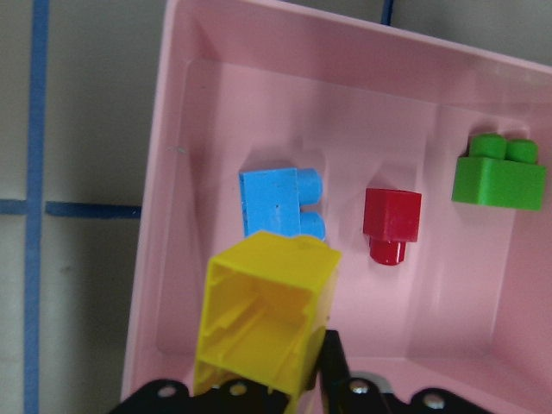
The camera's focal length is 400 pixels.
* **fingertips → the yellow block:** 0.034 metres
